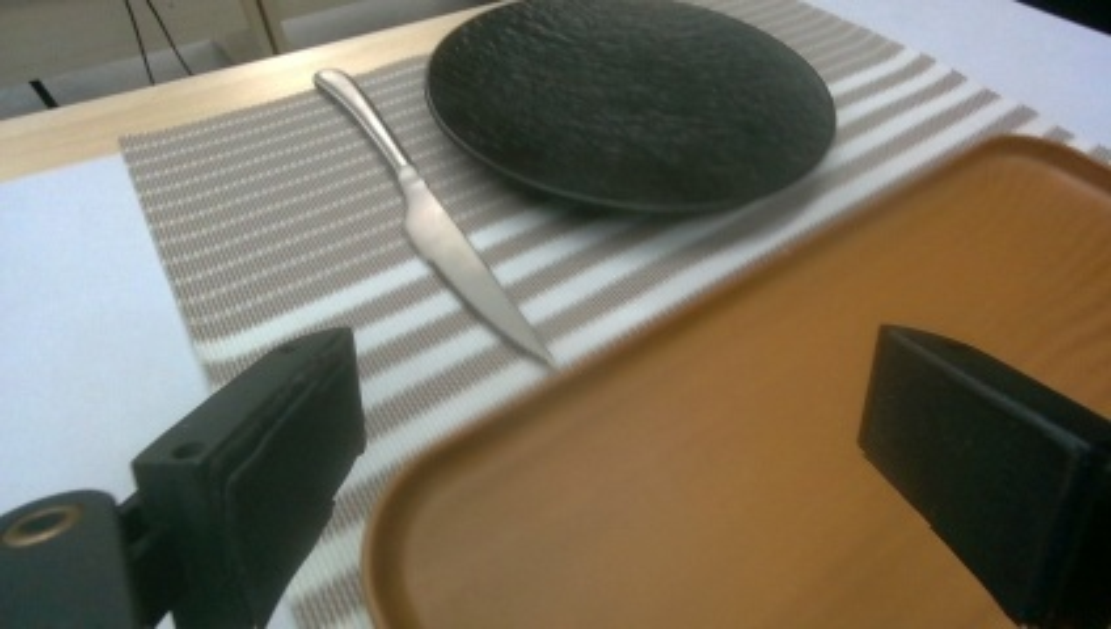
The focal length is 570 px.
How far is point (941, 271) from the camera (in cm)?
24.4
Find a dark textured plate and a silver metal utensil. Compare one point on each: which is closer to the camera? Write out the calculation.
Dark textured plate: at (638, 106), depth ≈ 29.6 cm
Silver metal utensil: at (438, 239), depth ≈ 24.0 cm
Compare the depths: 24.0 < 29.6
Closer: silver metal utensil
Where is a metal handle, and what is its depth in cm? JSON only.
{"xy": [334, 82], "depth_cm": 30.8}
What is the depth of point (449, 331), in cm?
21.3
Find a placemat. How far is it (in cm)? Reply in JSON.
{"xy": [263, 182], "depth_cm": 26.2}
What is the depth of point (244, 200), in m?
0.25
